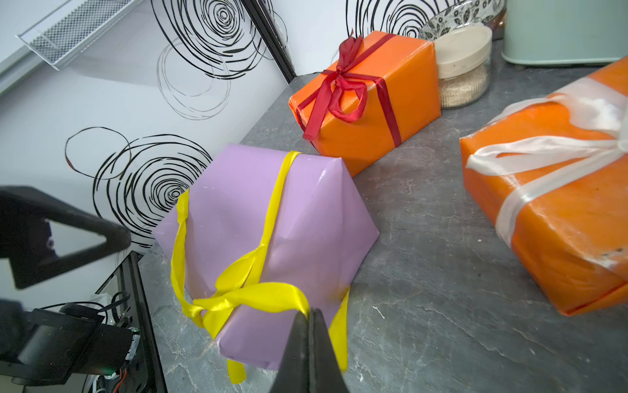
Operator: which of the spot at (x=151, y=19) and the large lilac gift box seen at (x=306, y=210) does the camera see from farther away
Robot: the spot at (x=151, y=19)
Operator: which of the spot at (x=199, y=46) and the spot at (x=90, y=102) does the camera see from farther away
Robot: the spot at (x=199, y=46)
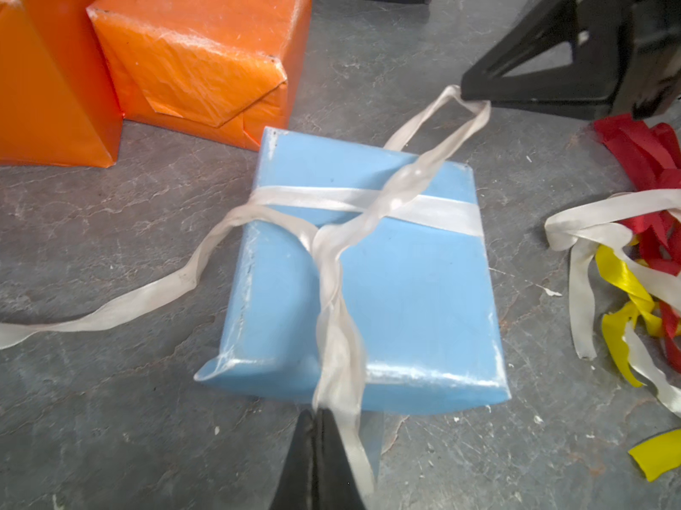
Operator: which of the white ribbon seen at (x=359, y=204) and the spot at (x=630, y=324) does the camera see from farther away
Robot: the spot at (x=630, y=324)
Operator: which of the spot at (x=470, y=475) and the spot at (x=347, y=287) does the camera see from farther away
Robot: the spot at (x=470, y=475)
